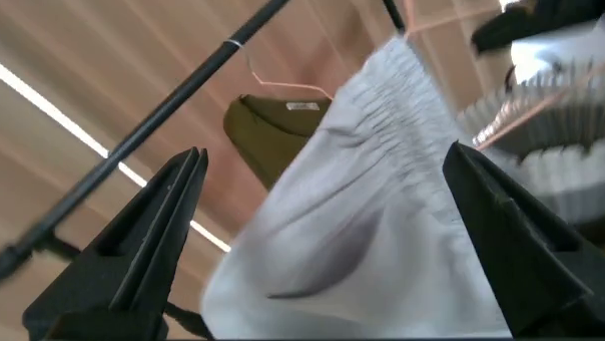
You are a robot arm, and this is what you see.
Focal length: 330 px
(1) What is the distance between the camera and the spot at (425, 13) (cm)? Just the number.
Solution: 100
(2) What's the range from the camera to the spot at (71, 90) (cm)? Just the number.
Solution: 57
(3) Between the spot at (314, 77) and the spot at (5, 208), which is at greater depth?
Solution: spot at (314, 77)
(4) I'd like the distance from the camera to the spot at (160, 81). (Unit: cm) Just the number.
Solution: 65
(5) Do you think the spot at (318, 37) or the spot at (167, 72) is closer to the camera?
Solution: spot at (167, 72)
